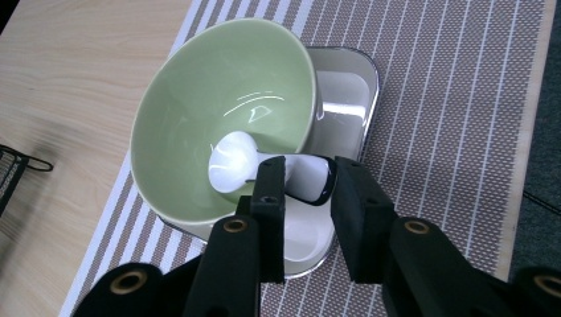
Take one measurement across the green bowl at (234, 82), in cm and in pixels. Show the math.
Actual size ≈ 12.0 cm
Edges: (141, 193), (299, 41)
Apparent size = √((299 - 141)² + (193 - 41)²) = 219 px
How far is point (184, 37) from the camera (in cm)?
30.2
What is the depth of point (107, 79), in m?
0.34
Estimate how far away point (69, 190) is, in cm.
30.9
